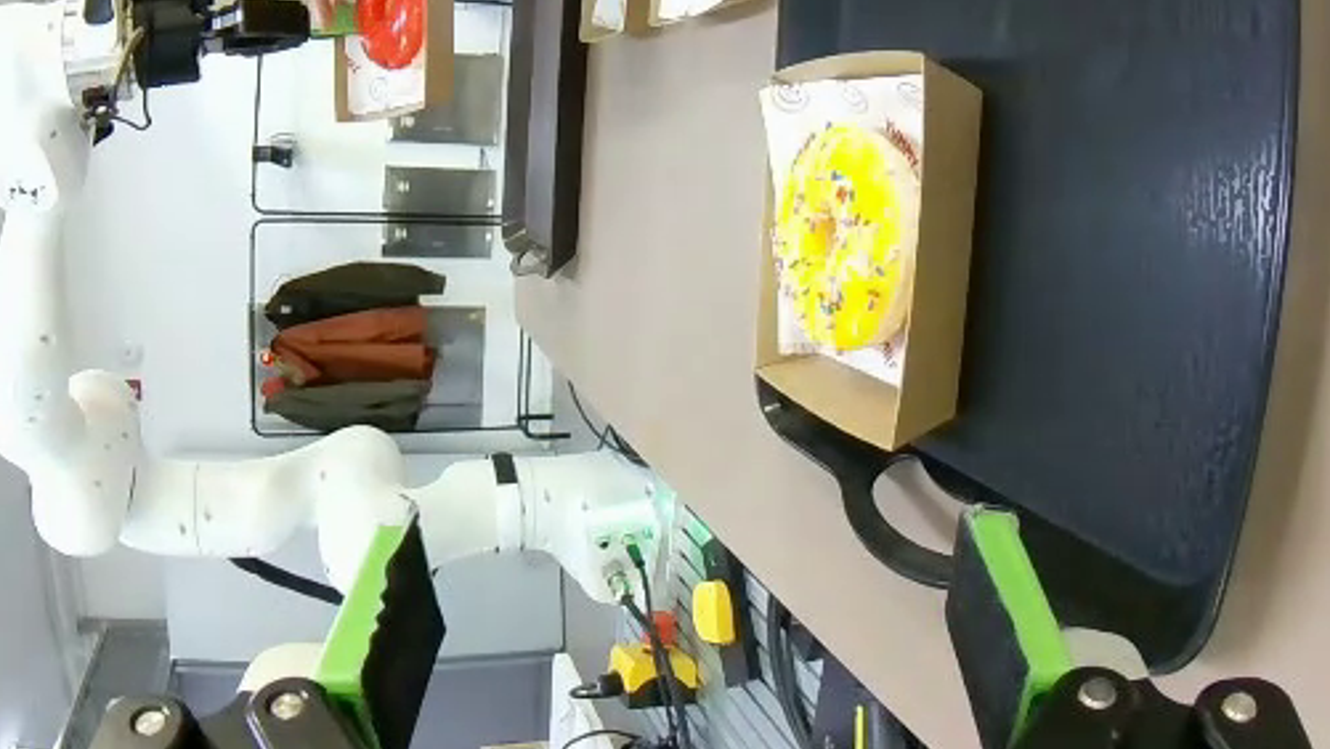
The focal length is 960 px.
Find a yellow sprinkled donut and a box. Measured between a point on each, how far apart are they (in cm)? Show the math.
Yellow sprinkled donut: at (845, 221), depth ~ 37.8 cm
Box: at (887, 415), depth ~ 36.6 cm
Difference in the image plane ~ 7.7 cm
Depth difference = 37.8 - 36.6 = 1.2 cm
Distance = sqrt(difference in the image plane**2 + depth difference**2) = sqrt(7.7**2 + 1.2**2) = 7.8 cm
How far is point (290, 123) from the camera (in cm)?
417.5
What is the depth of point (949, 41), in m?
0.37
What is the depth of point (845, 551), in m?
0.45
